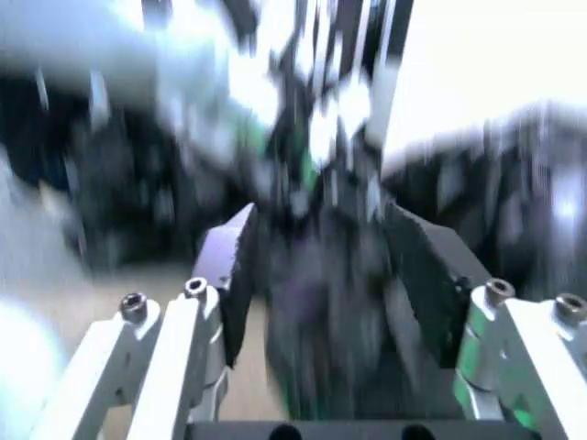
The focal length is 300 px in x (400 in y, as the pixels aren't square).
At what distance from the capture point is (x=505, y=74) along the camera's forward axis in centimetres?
48.2
